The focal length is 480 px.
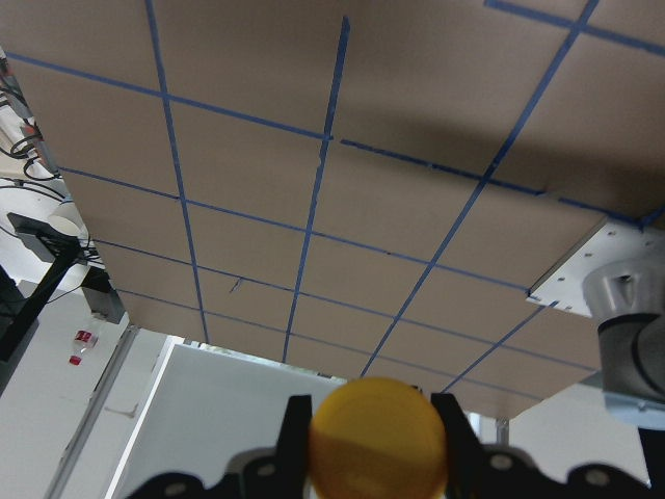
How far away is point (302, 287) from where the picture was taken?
1.065 meters

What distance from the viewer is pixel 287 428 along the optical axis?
0.443 ft

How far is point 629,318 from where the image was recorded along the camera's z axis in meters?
0.730

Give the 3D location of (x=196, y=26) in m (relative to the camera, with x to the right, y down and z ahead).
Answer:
(-0.166, -0.272, 0.583)

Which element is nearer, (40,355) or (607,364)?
(607,364)

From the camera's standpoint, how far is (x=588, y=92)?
21.99 inches

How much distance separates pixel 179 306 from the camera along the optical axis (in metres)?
1.256

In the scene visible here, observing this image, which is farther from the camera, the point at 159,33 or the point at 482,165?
the point at 482,165

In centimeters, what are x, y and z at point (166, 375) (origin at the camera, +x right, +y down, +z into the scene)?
(-85.1, 63.6, 246.1)

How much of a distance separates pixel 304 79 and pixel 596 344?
2.741ft

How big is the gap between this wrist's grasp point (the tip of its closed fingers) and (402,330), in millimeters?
997

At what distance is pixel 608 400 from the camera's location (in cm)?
71.3

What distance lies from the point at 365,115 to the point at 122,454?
85.86 inches

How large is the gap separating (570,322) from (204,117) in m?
0.795

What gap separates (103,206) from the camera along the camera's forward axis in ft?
3.069

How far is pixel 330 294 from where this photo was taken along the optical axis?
1070mm

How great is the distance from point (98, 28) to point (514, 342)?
0.981m

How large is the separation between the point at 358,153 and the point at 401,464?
0.612 metres

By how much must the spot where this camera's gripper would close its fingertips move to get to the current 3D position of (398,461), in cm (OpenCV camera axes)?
(0.5, -0.2, -3.1)

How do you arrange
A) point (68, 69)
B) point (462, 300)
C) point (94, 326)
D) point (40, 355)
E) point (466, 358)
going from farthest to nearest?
point (40, 355) > point (94, 326) > point (466, 358) > point (462, 300) > point (68, 69)

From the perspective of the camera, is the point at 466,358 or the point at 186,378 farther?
the point at 186,378

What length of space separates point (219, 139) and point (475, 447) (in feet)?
2.247

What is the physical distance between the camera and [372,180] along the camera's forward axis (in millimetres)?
747

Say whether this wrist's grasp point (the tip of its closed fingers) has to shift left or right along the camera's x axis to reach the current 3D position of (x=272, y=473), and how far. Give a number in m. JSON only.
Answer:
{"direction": "left", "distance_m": 0.026}

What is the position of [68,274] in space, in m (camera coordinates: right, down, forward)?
(-0.738, 0.066, 1.339)

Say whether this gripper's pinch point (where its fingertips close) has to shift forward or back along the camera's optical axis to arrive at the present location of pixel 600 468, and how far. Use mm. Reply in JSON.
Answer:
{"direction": "back", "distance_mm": 56}

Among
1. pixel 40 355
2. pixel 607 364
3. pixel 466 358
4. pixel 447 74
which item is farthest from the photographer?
pixel 40 355
